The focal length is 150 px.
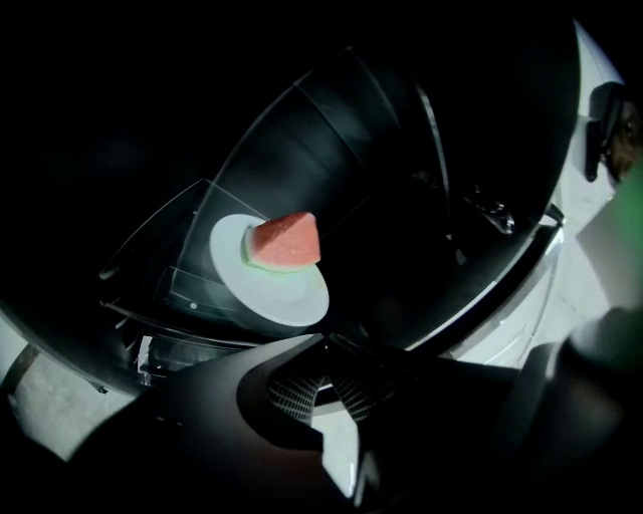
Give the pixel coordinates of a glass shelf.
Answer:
(166, 263)

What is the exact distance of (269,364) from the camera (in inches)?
2.55

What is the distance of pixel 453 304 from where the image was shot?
179 millimetres

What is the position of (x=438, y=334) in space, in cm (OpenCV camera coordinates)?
(16.9, 11.6, 17.9)

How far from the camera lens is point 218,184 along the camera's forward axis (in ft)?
0.683

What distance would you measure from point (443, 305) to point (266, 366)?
244 mm

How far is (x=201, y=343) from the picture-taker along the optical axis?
311 mm

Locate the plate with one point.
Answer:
[290, 299]

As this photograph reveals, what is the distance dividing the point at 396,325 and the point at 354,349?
0.190 metres

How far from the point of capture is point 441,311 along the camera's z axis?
0.615 feet

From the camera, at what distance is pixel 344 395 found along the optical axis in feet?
0.269

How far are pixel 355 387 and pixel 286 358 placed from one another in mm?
45

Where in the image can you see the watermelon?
(284, 242)

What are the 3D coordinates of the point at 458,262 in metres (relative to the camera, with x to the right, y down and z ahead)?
(0.208, 0.009, 0.190)

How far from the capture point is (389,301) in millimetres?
247

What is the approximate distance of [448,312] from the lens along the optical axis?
0.180 m
